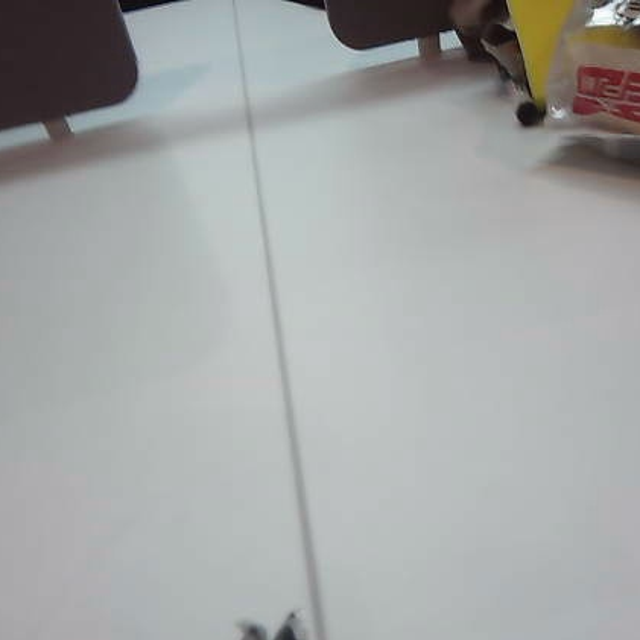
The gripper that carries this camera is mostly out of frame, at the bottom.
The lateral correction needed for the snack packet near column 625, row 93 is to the right.
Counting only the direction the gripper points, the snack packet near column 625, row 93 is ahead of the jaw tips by 38.0 cm.
